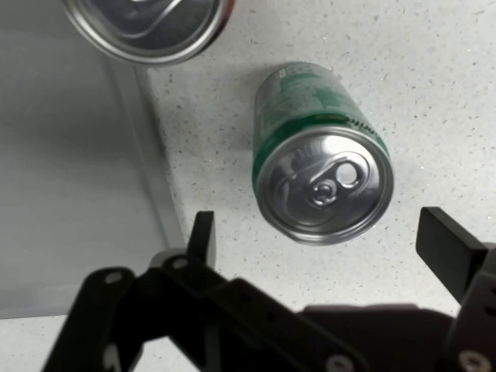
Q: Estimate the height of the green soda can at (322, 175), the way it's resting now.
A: 106 millimeters
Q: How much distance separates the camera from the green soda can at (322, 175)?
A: 145 millimeters
